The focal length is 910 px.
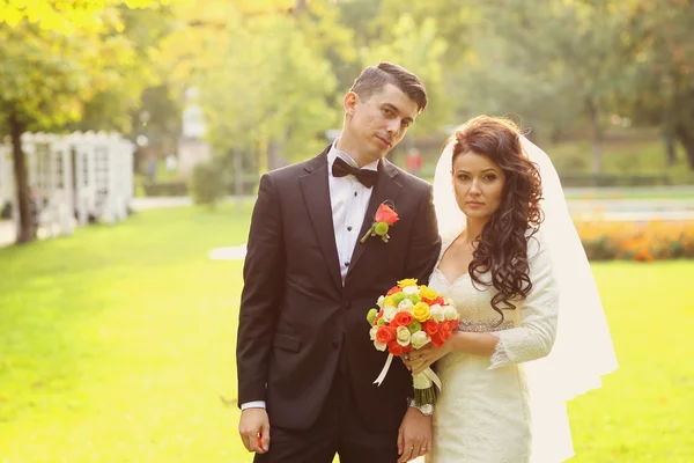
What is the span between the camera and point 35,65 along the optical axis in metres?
16.8

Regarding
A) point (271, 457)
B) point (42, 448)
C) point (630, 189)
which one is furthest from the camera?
point (630, 189)

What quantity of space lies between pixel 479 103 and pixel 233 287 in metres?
33.4

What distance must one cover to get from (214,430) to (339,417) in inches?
161

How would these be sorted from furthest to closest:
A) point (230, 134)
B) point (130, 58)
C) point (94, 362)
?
1. point (230, 134)
2. point (130, 58)
3. point (94, 362)

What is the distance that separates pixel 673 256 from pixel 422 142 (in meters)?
42.1

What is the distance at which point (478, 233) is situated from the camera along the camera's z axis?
3.77m

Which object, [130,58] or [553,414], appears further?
[130,58]

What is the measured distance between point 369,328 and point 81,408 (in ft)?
17.7

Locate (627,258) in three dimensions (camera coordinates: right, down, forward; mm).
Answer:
(5622, 545, 18188)

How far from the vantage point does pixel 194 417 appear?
777cm

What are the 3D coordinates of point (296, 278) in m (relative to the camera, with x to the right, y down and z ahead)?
(-0.20, 0.19, 3.61)

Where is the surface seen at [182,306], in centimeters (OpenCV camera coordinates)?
(-242, 110, 1333)

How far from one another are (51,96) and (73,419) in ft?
36.5

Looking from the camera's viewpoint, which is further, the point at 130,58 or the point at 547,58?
the point at 547,58

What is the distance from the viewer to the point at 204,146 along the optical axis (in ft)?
205

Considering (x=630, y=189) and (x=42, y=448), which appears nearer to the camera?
(x=42, y=448)

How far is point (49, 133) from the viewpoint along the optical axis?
27312mm

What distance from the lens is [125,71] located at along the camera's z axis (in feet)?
72.5

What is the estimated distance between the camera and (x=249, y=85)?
33.8 metres

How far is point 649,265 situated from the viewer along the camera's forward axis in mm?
17438

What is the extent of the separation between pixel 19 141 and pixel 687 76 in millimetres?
25002

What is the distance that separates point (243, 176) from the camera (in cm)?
4912
